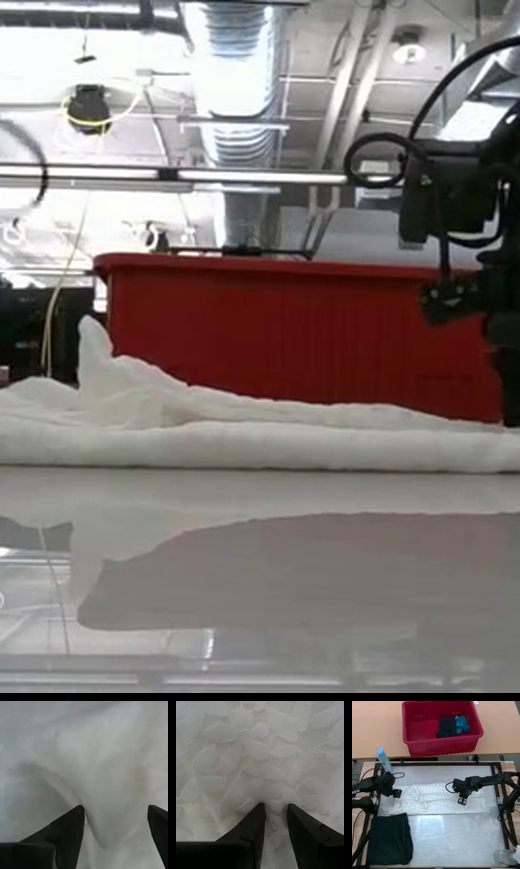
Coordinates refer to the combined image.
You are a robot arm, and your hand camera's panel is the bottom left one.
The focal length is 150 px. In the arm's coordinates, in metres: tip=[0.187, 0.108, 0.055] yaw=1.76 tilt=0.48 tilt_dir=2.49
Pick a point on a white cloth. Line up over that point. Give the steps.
White cloth: pixel (112, 794)
Going straight down, the gripper lands at: (94, 803)
Error right in the image ≈ 0.019 m
Error up in the image ≈ 0.009 m
Image right, in the arm's axes = (cos(yaw), sin(yaw)) = (cos(1.76), sin(1.76)) = (-0.188, 0.982)
Image up, in the arm's axes = (-sin(yaw), cos(yaw)) = (-0.982, -0.188)
Move = error right × image right + error up × image up = 0.019 × (-0.188, 0.982) + 0.009 × (-0.982, -0.188) = (-0.012, 0.017) m
New position = tip + move = (0.187, 0.108) + (-0.012, 0.017) = (0.175, 0.125) m
Distance to move = √((-0.012)² + 0.017²) = 0.021 m
Lined up already (within 0.02 m)? 0.021 ≥ 0.02, so no
